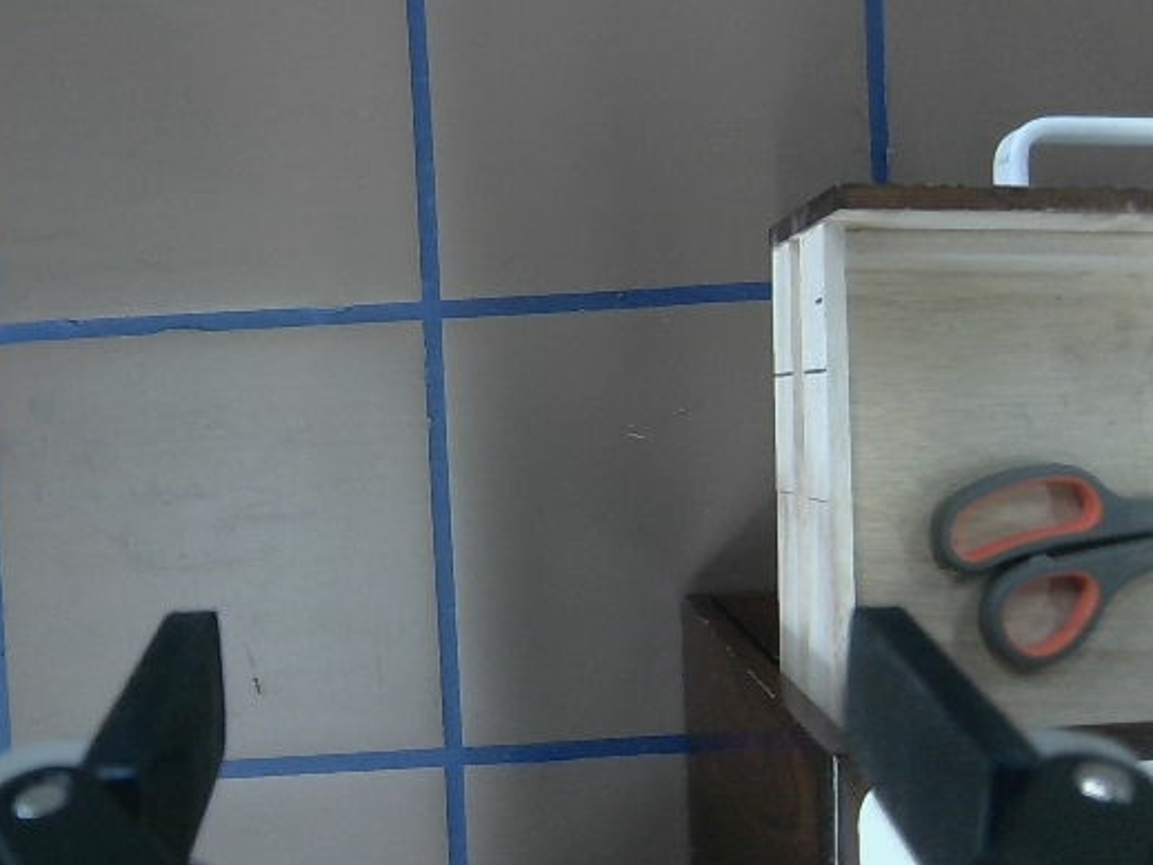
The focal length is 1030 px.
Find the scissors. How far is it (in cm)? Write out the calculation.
Pixel: (1056, 541)
Opposite edges: (1009, 472), (1097, 619)
Size in pixels = √((1097 - 1009)² + (619 - 472)²) = 171 px
Actual size ≈ 6.6 cm
Depth = focal length × actual size / size in pixels = 1030 × 6.6 / 171 = 39.8 cm
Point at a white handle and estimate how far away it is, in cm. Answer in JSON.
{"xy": [1047, 130], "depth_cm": 41.5}
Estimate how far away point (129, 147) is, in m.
0.55
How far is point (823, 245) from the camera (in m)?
0.39
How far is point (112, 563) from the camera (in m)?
0.54
